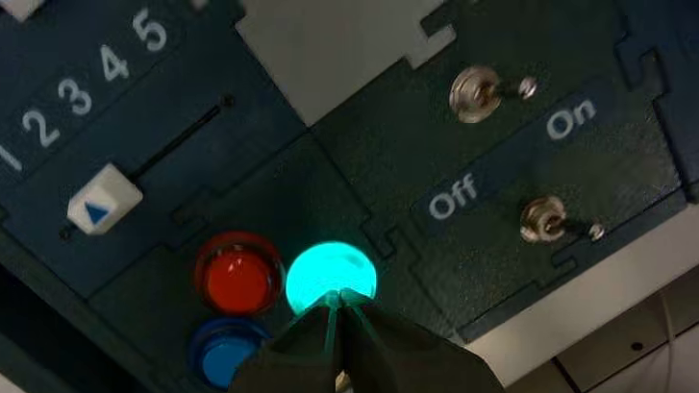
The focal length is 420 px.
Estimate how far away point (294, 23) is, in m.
0.123
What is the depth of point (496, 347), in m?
0.276
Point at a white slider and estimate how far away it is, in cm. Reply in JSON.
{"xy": [103, 198], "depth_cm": 12.3}
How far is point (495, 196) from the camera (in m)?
0.149
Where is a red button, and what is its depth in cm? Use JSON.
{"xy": [237, 278], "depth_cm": 14.3}
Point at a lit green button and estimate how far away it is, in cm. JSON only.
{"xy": [329, 272], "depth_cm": 14.7}
